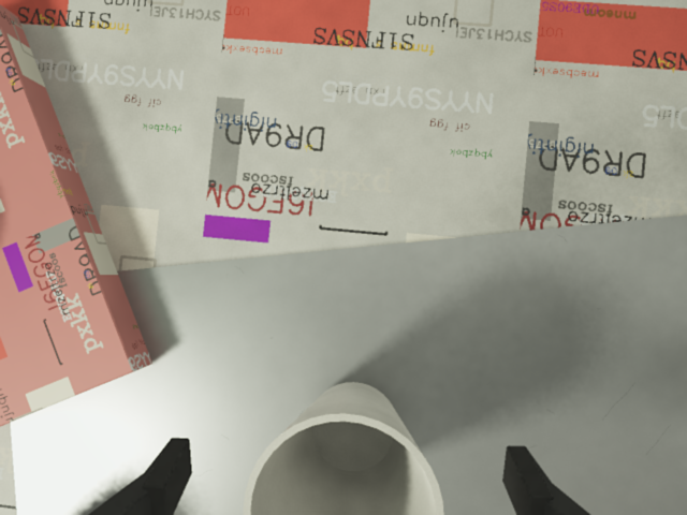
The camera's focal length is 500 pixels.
Seen from the camera, the cup @ (344,461) lies at a depth of 30.6cm.
Relative to the camera, the spot at (308,78) sits at a depth of 31.9cm.
Seen from the camera, the spot at (11,379) lies at a depth of 29.7cm.
From the lens, the spot at (136,398) is about 31.9cm away.
The estimated depth of the spot at (639,368) from the camera is 30.2cm.
The distance between the lens and the spot at (151,214) is 32.3cm.
